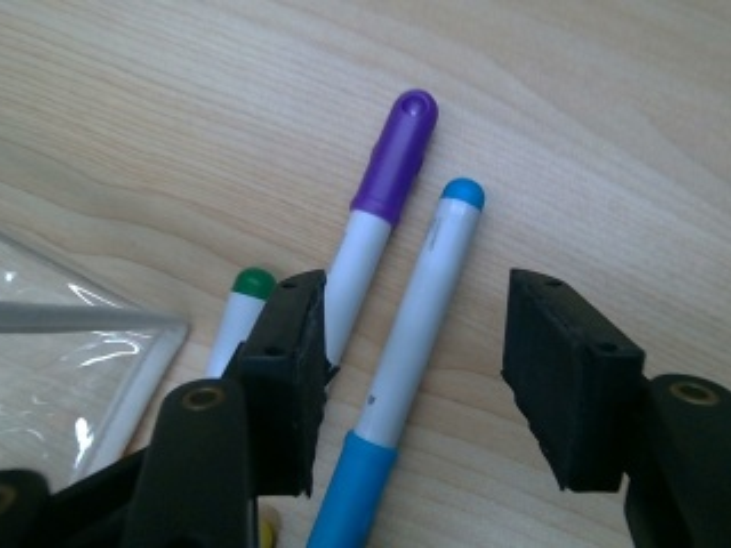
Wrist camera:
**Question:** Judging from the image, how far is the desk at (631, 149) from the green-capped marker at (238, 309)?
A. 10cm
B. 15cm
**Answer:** B.

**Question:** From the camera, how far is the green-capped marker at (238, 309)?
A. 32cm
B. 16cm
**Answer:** B.

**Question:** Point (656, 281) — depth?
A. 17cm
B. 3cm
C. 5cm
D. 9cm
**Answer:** A.

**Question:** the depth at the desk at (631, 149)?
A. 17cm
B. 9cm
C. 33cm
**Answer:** A.

